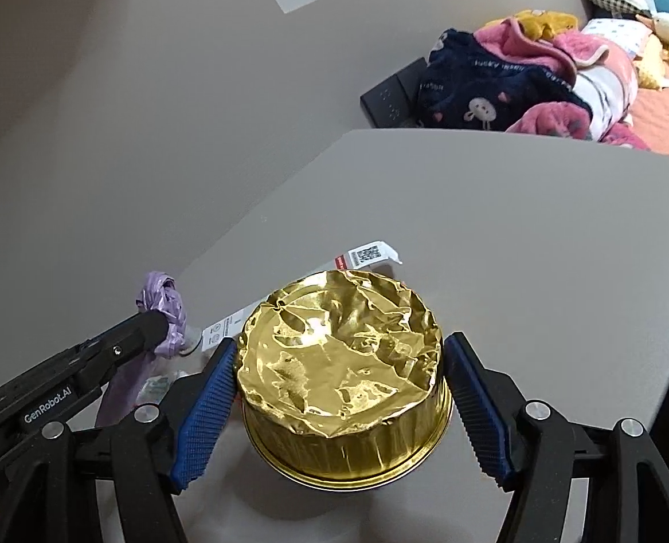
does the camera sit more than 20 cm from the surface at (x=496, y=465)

no

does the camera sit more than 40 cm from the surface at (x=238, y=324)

no

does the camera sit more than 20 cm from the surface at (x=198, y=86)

yes

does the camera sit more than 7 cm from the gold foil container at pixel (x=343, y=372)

yes

